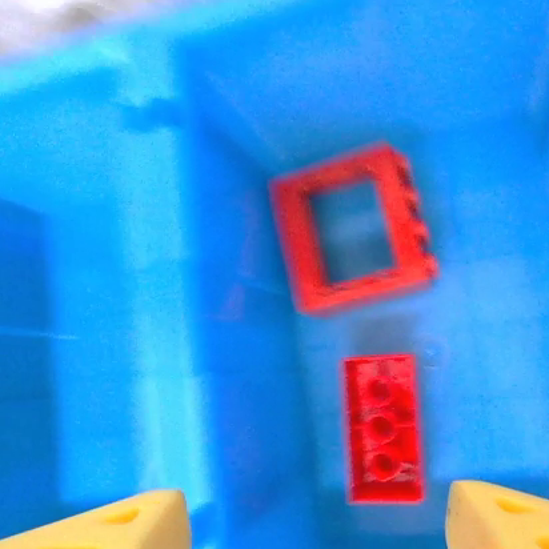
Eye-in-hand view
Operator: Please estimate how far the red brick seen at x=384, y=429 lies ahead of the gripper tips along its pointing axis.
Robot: 12.0 cm
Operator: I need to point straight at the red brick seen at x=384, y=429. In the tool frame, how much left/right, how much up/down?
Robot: right: 3.2 cm; down: 7.6 cm
